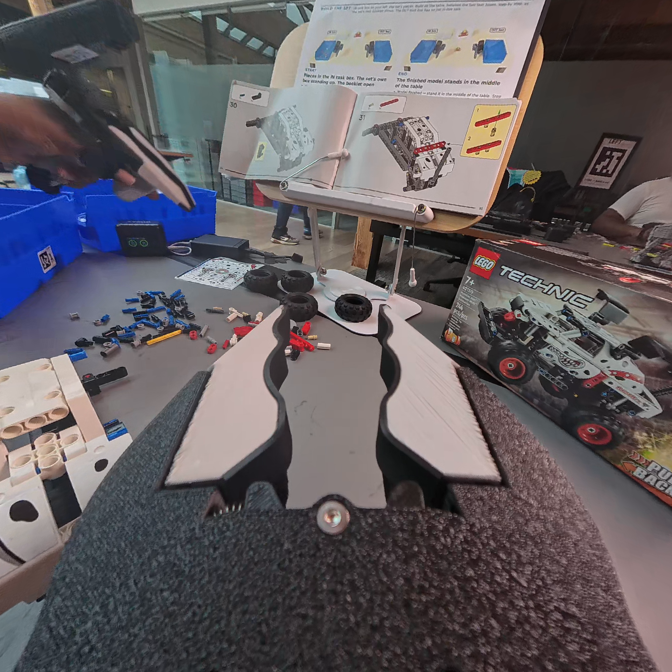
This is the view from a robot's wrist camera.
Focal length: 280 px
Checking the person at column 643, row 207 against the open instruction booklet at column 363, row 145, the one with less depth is the open instruction booklet.
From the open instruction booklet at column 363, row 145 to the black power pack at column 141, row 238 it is 44.3 centimeters.
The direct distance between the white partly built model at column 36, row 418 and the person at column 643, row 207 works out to 261.1 centimeters.
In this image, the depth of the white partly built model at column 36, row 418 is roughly 13.4 centimeters.
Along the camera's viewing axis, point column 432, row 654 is 3.8 centimeters out.
